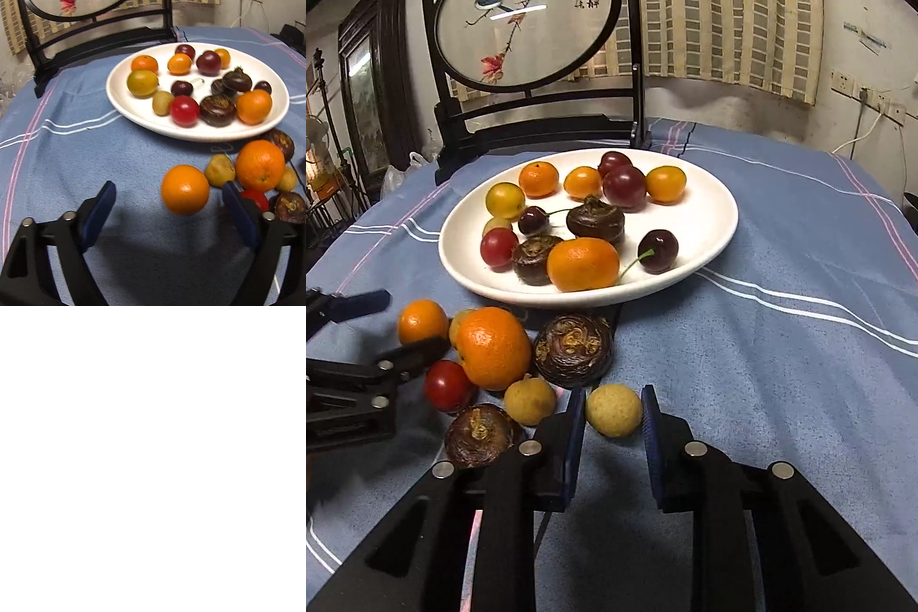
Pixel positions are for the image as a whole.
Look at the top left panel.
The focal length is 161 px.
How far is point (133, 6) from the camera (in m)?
0.67
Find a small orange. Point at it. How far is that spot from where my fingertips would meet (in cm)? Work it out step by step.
Where the fingertips would meet: pixel (168, 183), depth ≈ 13.1 cm
Small orange: pixel (185, 190), depth ≈ 10.3 cm
Forward = object depth - fingertip depth = 10.3 - 13.1 = -2.8 cm
Right of the fingertips ≈ 1.1 cm
Down from the fingertips ≈ -0.2 cm
Distance = √(forward² + right² + down²) = √((-2.8)² + 1.1² + (-0.2)²) = 3.0 cm
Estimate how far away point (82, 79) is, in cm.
27.5
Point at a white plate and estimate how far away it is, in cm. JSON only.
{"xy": [279, 115], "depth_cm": 13.7}
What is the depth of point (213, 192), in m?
0.13
